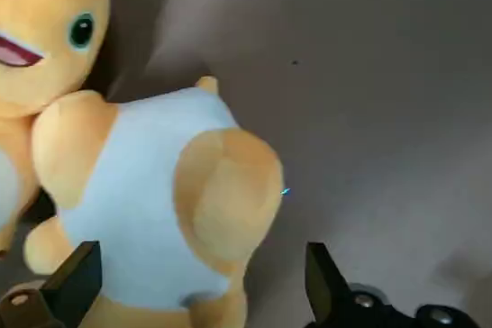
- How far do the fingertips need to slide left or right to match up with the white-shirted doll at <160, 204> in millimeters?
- 26 mm to the left
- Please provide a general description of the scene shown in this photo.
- Soft yellow-orange and white plush toys occupy the left part of the view, one of them showing a green eye and an open mouth. The rest of the background is a mostly bare grey surface. Two black gripper fingers reach in from the bottom edge.
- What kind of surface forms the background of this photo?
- A plain grey surface.
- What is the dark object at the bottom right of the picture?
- It is a black gripper finger with metal fasteners.
